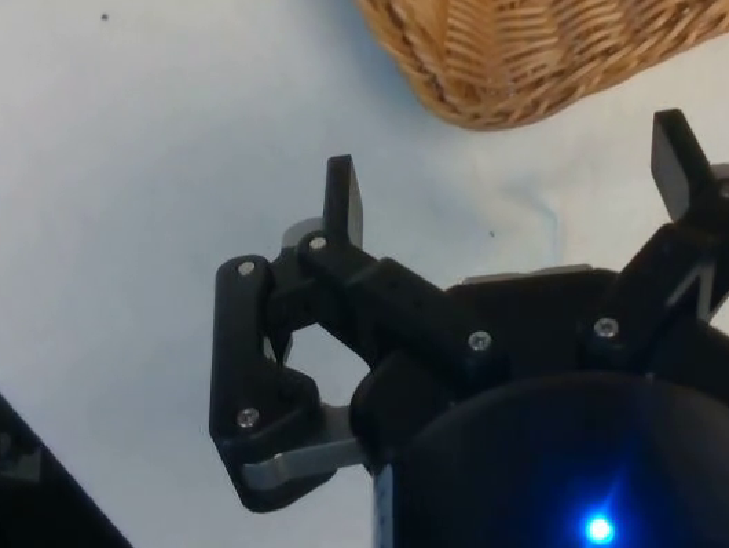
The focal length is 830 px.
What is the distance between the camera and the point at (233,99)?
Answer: 375 mm.
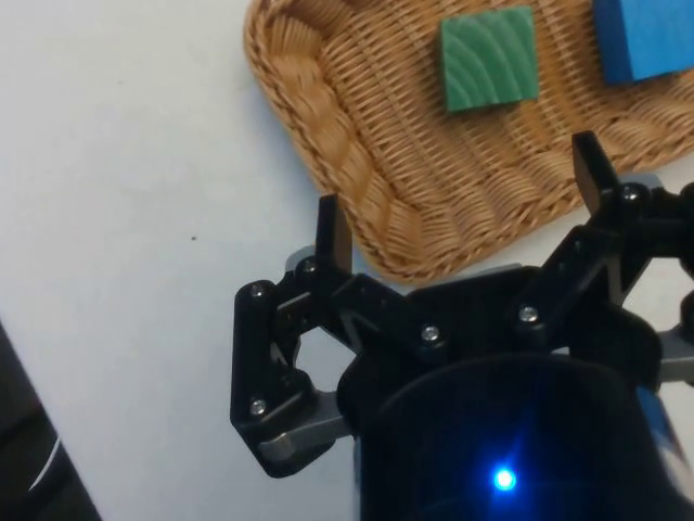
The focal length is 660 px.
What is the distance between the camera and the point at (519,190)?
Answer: 398 mm.
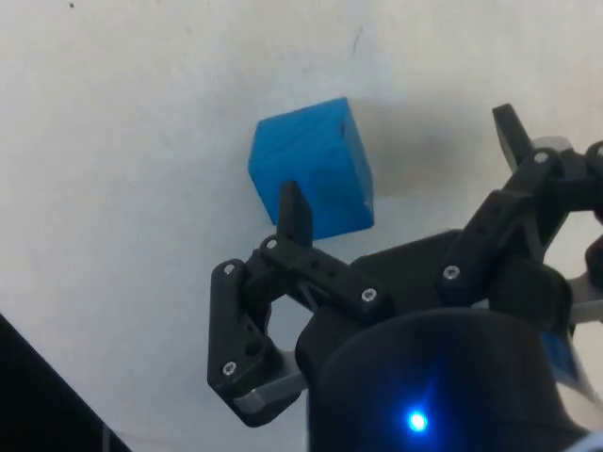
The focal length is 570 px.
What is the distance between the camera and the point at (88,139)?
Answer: 318 mm.
